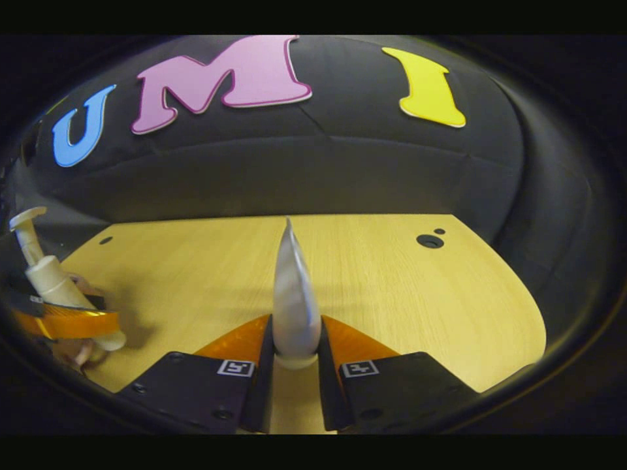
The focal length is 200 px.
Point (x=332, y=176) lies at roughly 38.8 centimetres from the camera.
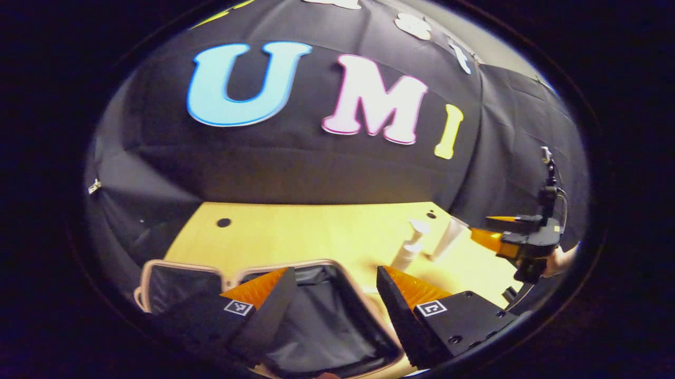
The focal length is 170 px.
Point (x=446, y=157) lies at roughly 70.8 centimetres from the camera.
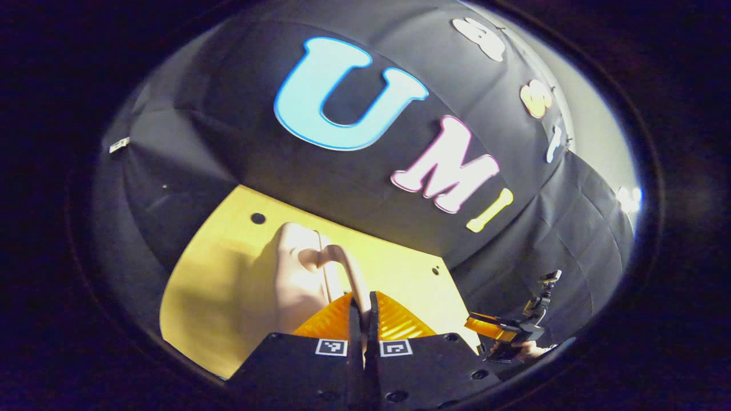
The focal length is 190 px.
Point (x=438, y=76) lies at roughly 34.2 centimetres from the camera.
